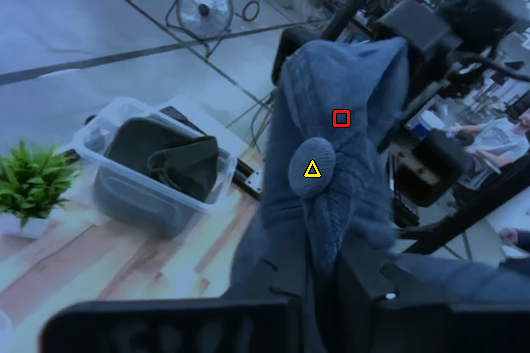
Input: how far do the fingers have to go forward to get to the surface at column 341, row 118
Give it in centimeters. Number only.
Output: 1.3
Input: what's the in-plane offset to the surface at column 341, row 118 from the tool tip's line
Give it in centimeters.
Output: 0.7 to the right / 3.8 up
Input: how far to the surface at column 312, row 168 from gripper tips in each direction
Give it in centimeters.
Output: 0.3 to the left / 2.5 up / 0.4 back
